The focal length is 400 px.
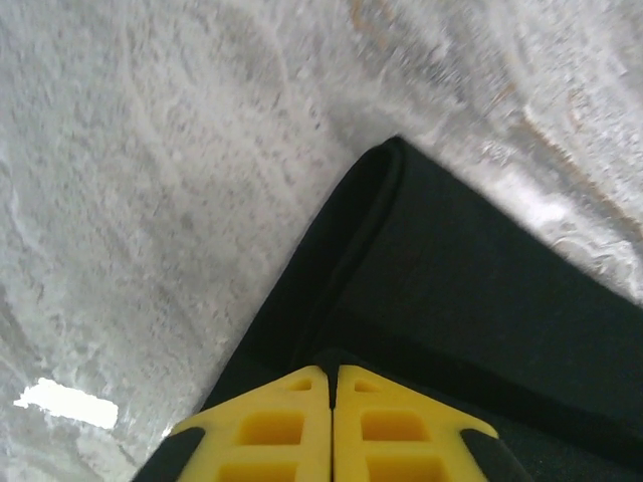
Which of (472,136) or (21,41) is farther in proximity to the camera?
(472,136)

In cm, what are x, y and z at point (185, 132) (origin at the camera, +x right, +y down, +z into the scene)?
(-4.0, -3.1, 11.2)

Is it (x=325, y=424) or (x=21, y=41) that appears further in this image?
(x=21, y=41)

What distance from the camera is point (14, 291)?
102mm

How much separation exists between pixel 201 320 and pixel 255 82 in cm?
7.2

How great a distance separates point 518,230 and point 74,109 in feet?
0.49

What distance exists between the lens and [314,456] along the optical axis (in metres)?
0.06

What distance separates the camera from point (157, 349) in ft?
0.37

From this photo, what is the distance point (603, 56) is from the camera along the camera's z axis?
154mm

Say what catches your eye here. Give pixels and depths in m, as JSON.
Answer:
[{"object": "t-shirt", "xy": [482, 291], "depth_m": 0.142}]

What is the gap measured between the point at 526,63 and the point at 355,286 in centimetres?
10.4

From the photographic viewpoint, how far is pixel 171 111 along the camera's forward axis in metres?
0.11

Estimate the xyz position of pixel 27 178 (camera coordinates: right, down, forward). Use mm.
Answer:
(-78, -17, 101)

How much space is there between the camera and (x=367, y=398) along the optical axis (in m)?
0.07

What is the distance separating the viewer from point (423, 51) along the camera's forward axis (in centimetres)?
13.1

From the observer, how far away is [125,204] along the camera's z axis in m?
0.11

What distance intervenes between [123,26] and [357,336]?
11.4 centimetres

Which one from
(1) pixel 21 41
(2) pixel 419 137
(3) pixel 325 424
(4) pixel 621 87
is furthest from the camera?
(4) pixel 621 87
